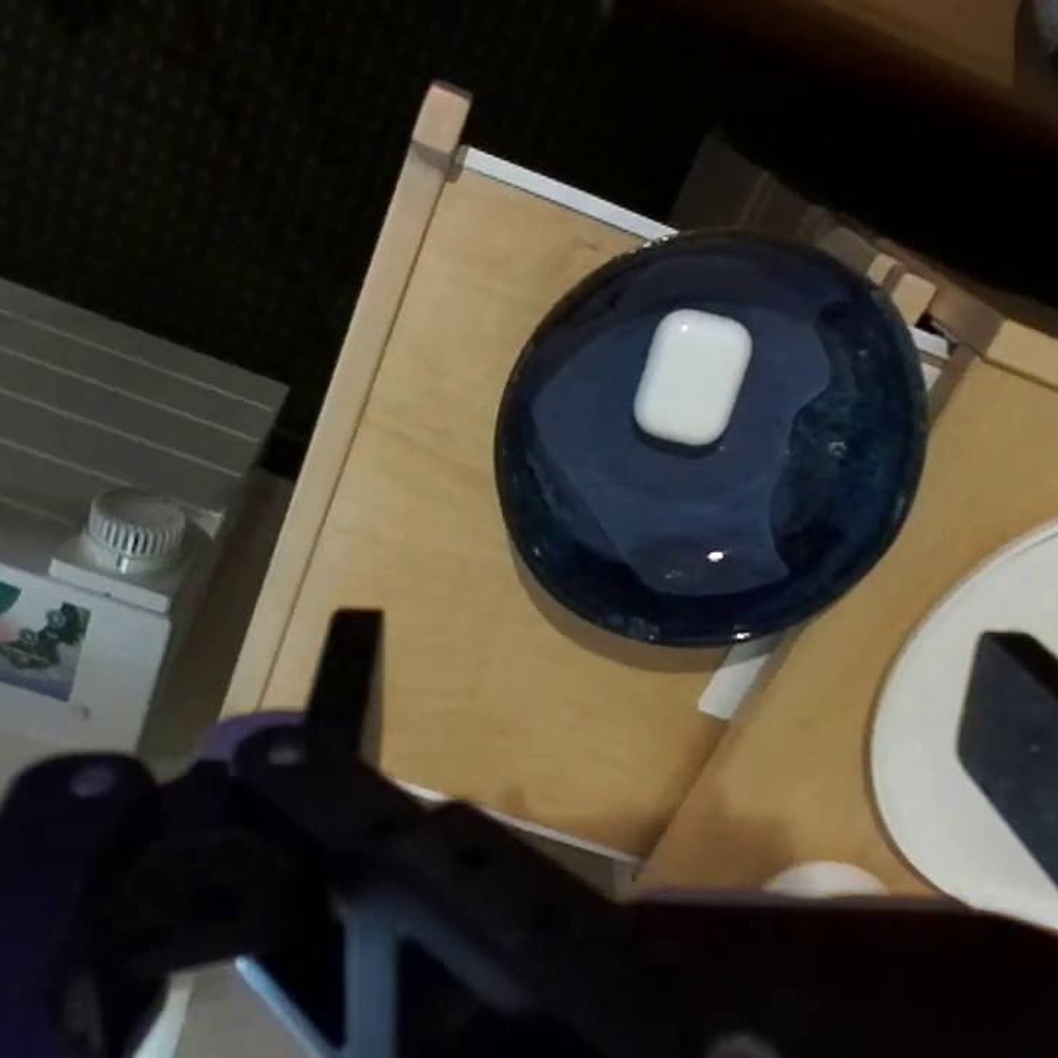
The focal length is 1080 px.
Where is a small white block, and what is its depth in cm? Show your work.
Pixel: (694, 379)
Edges: (674, 441), (711, 313)
Size in the image = √((711 - 674)² + (441 - 313)²) = 133 px
Real size ≈ 6.2 cm
Distance = focal length × real size / size in the image = 1080 × 6.2 / 133 = 50.3 cm
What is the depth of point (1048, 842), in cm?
13.8
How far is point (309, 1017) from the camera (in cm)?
10.7
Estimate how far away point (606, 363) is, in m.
0.496
